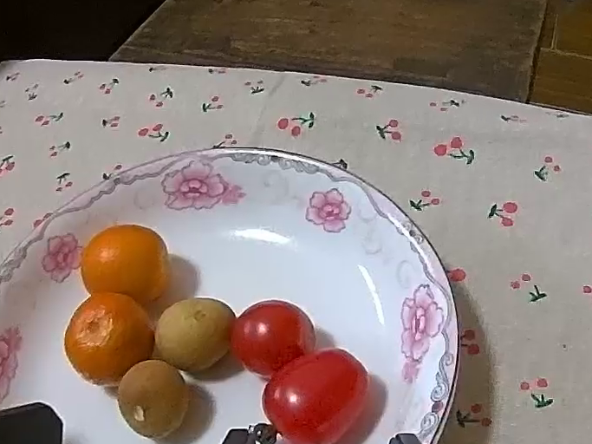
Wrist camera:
Prompt: How distant is the tangerine at column 107, row 338 from the small yellow fruit at column 151, row 393? A rough figure will do.
Response: 3 centimetres.

Prompt: 8 centimetres wide hole, the red tomato at column 315, row 397 pass or not
Response: Yes.

Prompt: Work out how far the red tomato at column 315, row 397 is from the white flowered plate at column 252, row 225. A rough figure will do.
Response: 10 centimetres.

Prompt: How about the small yellow fruit at column 151, row 393, does it exceed 6 centimetres across?
Response: No.

Prompt: Now determine: the white flowered plate or the tangerine at column 107, row 338, which is farther from the camera?
Response: The white flowered plate.

